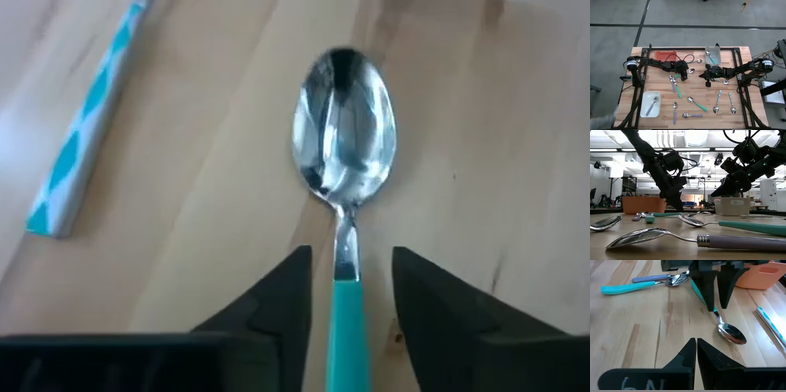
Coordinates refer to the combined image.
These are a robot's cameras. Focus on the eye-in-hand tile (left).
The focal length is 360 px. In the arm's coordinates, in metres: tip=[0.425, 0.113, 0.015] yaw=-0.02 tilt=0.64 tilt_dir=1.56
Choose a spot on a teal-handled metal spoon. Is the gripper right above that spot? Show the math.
Teal-handled metal spoon: pixel (341, 163)
Where the gripper would land: (350, 265)
Gap right in the picture: about -0.003 m
Gap up in the picture: about 0.034 m
Picture right, in the arm's axes = (cos(yaw), sin(yaw)) = (cos(-0.02), sin(-0.02)) = (1.000, -0.020)
Picture up, in the arm's axes = (-sin(yaw), cos(yaw)) = (0.020, 1.000)
Move = gap right * picture right + gap up * picture up = -0.003 * (1.000, -0.020) + 0.034 * (0.020, 1.000) = (-0.002, 0.034) m
Goal = tip + move = (0.425, 0.113) + (-0.002, 0.034) = (0.423, 0.147) m
Distance to move = sqrt((-0.002)^2 + 0.034^2) = 0.034 m
Lined up (within 0.02 m)? 0.034 >= 0.02, so no
